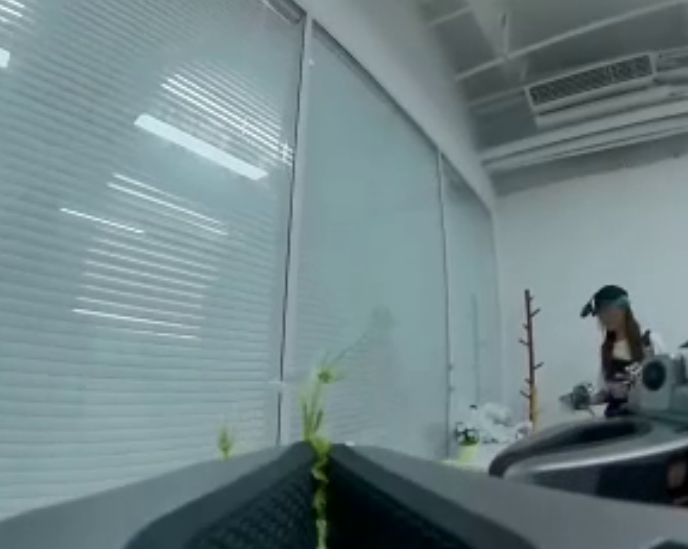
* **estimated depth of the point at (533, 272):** 273.1cm.
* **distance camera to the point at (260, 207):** 88.1cm.
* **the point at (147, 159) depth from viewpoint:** 65.1cm.
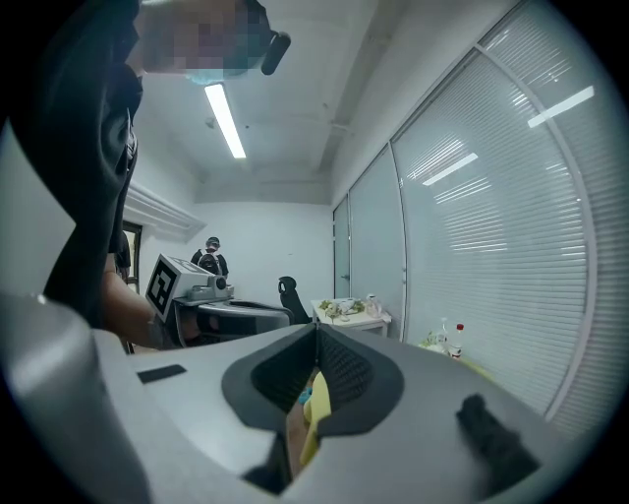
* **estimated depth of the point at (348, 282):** 231.5cm.
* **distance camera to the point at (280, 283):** 145.9cm.
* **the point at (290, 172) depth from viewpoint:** 320.9cm.
